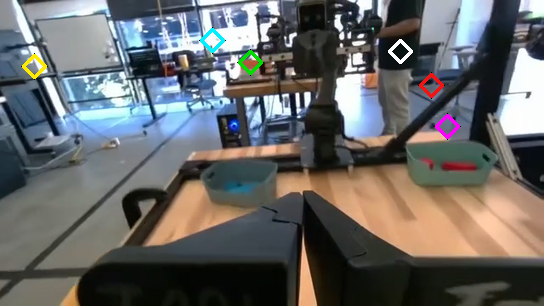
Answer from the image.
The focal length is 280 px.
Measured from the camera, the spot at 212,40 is 4.2 metres away.
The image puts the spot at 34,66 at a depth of 3.4 metres.
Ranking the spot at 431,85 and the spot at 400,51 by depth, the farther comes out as the spot at 431,85.
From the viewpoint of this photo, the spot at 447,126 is 3.0 metres away.
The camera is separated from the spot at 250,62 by 2.2 metres.
